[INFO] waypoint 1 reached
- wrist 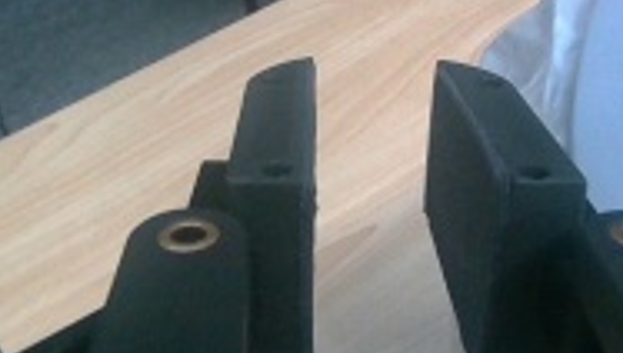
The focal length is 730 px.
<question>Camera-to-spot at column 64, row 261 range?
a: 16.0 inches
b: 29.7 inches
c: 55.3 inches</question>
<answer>a</answer>
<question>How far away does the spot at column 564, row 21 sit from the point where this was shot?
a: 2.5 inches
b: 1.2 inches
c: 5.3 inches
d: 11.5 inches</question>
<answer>c</answer>
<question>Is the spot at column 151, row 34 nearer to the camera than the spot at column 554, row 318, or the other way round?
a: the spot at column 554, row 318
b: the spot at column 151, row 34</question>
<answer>a</answer>
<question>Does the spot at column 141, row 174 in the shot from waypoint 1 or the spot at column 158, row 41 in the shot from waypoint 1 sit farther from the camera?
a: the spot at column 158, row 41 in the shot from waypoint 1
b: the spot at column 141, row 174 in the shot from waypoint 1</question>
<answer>a</answer>
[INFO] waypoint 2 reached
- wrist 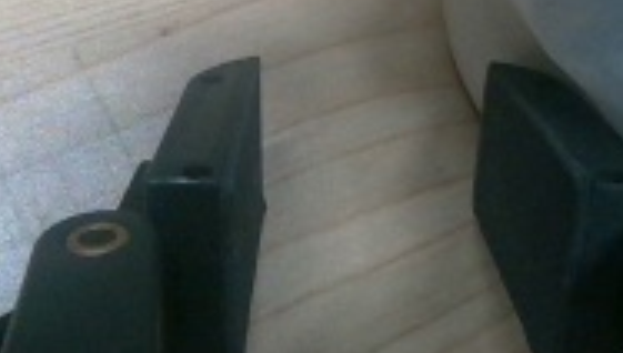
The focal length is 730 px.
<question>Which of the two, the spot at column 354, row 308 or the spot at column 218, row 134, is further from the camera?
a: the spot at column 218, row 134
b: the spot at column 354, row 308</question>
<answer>b</answer>
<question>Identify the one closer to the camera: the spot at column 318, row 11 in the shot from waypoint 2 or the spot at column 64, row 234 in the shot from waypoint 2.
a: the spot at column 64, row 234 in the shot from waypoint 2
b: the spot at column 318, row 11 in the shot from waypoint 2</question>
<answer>a</answer>
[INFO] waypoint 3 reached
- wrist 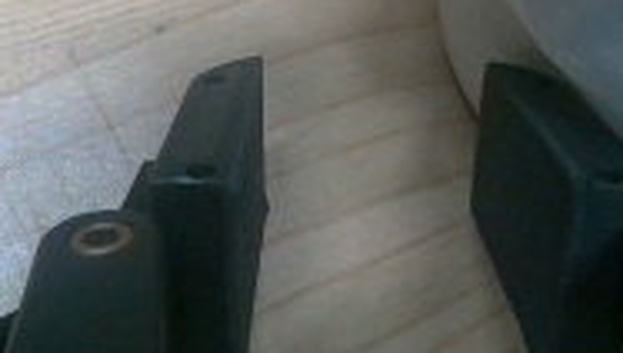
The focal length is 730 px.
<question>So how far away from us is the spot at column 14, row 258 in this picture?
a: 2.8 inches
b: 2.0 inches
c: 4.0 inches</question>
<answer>c</answer>
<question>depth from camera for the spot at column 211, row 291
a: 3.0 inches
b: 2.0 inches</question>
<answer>a</answer>
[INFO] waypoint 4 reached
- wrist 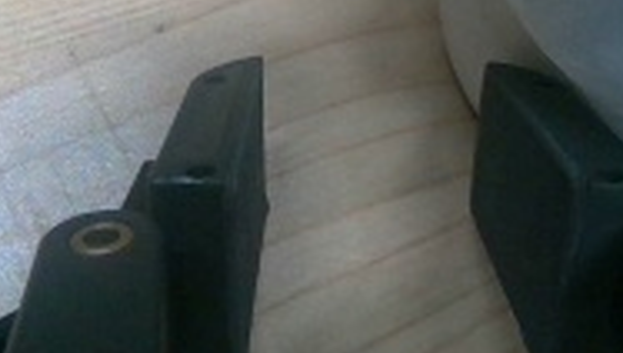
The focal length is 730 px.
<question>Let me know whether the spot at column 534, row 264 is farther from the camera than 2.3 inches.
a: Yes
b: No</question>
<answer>a</answer>
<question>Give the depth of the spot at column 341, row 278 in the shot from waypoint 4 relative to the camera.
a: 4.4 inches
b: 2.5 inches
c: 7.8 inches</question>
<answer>a</answer>
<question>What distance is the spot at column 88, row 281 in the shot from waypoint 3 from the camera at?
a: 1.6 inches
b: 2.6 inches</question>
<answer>b</answer>
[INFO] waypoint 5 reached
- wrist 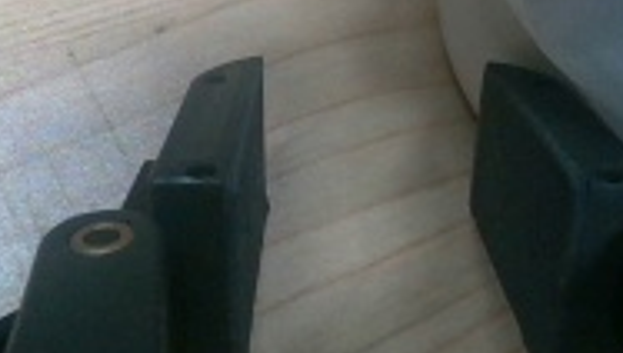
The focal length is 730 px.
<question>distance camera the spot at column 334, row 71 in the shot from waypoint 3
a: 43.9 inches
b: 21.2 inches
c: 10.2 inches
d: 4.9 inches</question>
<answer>d</answer>
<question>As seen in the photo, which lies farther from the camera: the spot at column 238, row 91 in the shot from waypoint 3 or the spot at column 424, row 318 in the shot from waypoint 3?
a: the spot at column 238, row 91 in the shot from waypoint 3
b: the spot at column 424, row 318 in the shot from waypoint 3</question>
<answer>b</answer>
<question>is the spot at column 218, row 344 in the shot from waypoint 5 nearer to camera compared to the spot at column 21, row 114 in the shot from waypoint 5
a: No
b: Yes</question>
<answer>b</answer>
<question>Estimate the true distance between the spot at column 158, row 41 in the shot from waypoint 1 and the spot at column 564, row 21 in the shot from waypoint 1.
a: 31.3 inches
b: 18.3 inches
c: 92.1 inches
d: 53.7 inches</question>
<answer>d</answer>
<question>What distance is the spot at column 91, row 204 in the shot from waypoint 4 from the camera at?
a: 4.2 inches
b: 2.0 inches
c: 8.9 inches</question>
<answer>a</answer>
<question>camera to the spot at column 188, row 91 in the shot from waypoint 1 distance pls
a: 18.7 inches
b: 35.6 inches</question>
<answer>a</answer>
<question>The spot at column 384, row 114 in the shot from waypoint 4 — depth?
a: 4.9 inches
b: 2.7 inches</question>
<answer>a</answer>
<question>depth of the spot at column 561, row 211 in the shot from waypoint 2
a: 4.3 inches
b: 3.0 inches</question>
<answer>b</answer>
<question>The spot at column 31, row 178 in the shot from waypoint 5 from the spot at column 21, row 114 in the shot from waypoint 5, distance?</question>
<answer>0.4 inches</answer>
